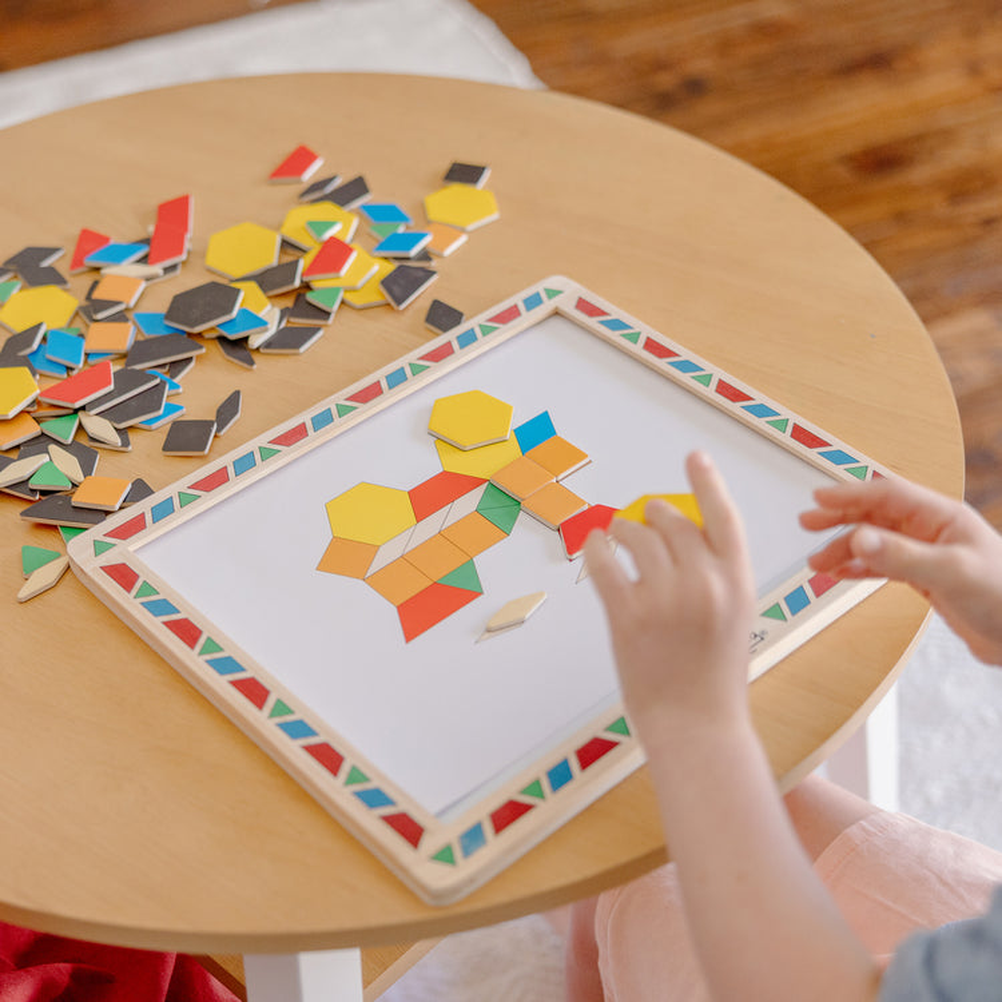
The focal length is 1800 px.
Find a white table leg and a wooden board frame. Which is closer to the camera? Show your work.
White table leg: at (871, 758), depth ≈ 109.9 cm
Wooden board frame: at (336, 758), depth ≈ 79.1 cm
Comparison: 79.1 < 109.9
Closer: wooden board frame
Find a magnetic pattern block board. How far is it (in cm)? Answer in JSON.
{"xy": [442, 691], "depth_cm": 81.7}
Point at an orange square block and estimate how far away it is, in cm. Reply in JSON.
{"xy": [398, 581], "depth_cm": 86.5}
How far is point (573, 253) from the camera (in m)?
1.05
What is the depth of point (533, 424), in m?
0.94
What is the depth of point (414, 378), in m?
0.96
